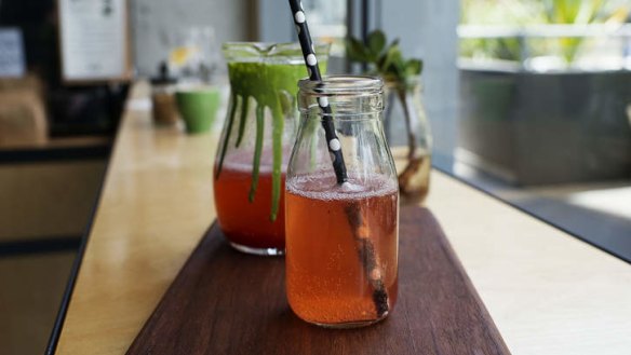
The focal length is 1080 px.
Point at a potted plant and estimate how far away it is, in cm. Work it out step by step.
Position in the image: (399, 110)
Endpoints: (377, 30), (423, 199)
Apparent size = sqrt((423 - 377)**2 + (199 - 30)**2) = 175 px
Actual size ~ 16.9 cm
Depth = focal length * actual size / apparent size = 1080 * 16.9 / 175 = 104.3 cm
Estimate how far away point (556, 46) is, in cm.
105.9
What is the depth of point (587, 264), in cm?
88.0
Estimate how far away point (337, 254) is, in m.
0.732
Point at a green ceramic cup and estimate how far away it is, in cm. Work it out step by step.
Position in the image: (198, 107)
Endpoints: (197, 132), (200, 86)
Apparent size = sqrt((200 - 197)**2 + (132 - 86)**2) = 46 px
Actual size ~ 7.1 cm
Depth = focal length * actual size / apparent size = 1080 * 7.1 / 46 = 166.7 cm
